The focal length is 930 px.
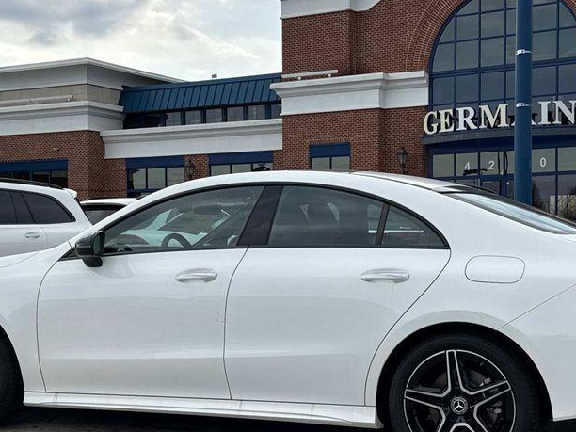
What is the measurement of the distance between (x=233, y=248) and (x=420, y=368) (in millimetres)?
1278

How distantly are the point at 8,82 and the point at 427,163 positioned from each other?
61.6 feet

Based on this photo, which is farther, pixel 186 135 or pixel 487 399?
pixel 186 135

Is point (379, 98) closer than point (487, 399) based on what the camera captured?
No

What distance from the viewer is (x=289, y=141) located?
105 feet

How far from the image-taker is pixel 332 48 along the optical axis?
3133 cm

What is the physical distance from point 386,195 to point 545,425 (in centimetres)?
144

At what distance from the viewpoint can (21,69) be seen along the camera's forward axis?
38080 mm

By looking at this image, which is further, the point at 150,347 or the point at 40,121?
the point at 40,121

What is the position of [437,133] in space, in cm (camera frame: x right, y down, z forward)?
(467, -259, 2926)

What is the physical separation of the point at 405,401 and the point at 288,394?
0.65 m

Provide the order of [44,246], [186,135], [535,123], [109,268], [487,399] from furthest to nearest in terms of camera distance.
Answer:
1. [186,135]
2. [535,123]
3. [44,246]
4. [109,268]
5. [487,399]

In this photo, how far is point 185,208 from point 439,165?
986 inches

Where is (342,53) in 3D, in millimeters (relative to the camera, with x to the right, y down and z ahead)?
(1798, -5395, 31167)

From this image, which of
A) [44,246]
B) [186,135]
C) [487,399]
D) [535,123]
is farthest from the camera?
[186,135]

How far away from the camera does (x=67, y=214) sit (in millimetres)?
11528

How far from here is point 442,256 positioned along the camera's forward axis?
4701 millimetres

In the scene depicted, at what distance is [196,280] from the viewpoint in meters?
5.16

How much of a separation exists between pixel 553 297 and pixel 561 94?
979 inches

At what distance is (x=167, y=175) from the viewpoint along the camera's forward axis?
118 ft

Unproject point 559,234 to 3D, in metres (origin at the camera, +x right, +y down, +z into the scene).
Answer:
(1.36, 0.09, 4.66)

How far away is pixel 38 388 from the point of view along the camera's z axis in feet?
18.2

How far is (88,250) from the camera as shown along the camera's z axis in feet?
17.8
